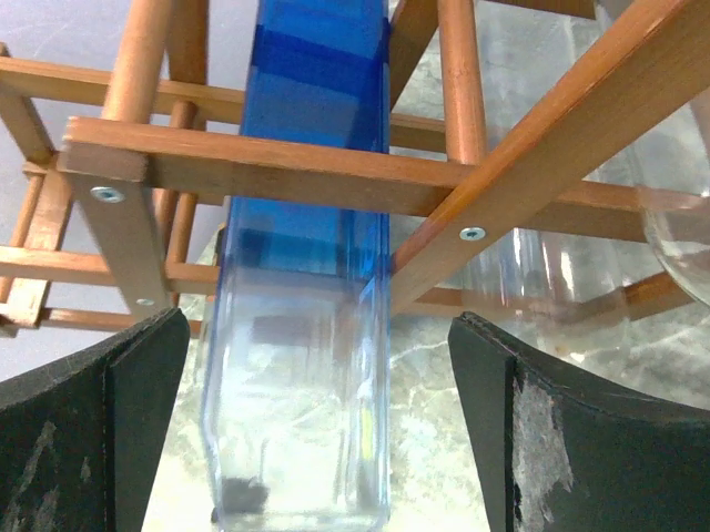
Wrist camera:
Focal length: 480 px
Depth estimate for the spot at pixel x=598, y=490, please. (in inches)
2.7 in.
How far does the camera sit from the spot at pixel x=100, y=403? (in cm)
9.6 cm.
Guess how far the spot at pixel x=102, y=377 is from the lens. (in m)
0.096 m.
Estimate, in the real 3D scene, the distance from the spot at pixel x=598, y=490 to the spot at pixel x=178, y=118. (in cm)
24.9 cm.
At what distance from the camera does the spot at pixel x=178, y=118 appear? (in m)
0.251 m.
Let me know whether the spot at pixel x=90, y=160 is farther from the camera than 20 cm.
No.
